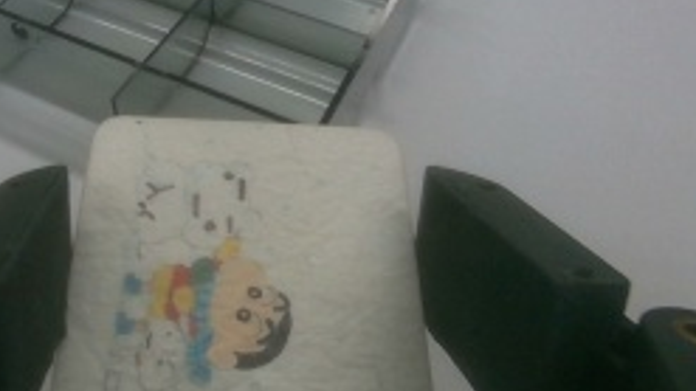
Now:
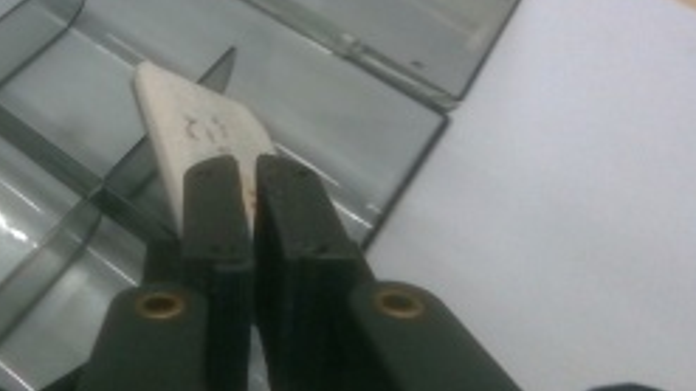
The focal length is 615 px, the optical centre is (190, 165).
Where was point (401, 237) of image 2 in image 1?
[437, 20]
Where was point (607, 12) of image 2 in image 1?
out of view
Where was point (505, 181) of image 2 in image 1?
out of view
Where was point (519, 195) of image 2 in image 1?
out of view
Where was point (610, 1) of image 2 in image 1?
out of view
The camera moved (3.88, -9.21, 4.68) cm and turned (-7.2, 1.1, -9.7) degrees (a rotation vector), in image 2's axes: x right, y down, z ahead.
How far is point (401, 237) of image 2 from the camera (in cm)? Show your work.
In image 1: (437, 20)
Lens distortion: small
Without the rotation = (437, 20) rotated by (7.2, -1.1, 9.7) degrees = (460, -18)
Disparity in y = -18 - 237 = -255 px
Pixels from centre = -18 - 165 = -183 px
Depth = (focal length * move down - pixels from centre * move ahead) / disparity = (615 * (-9.21) - (-183) * 4.68) / (-255) = (-5664.15 - (-856.44)) / (-255) = -4807.71 / (-255) = 18.9 cm
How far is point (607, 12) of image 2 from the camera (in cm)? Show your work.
In image 1: out of view, so can't triangulate
Estimated depth: about 24.7 cm
